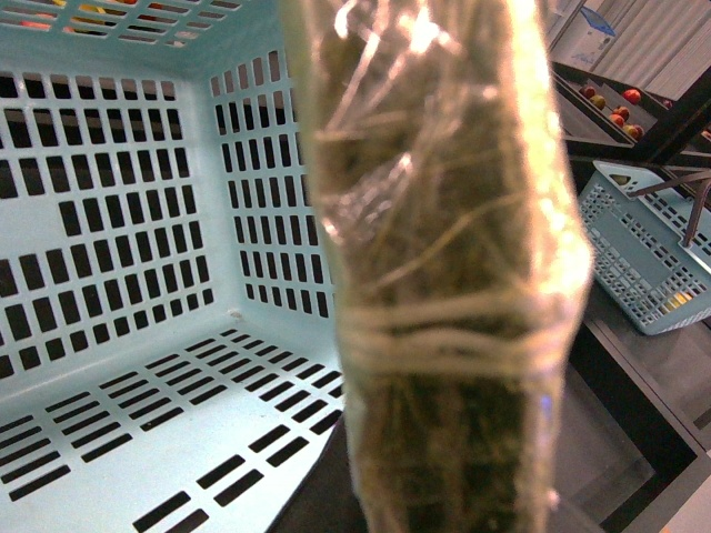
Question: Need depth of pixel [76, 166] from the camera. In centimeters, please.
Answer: 27.5 centimeters from the camera.

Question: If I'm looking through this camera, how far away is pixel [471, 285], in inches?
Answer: Pixel [471, 285] sits about 2.4 inches away.

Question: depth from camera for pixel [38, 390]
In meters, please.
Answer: Somewhere near 0.274 meters.

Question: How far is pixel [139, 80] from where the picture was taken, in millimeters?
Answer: Close to 284 millimeters.

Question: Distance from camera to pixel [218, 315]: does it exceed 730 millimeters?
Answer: no

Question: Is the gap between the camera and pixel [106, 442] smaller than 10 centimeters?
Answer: no

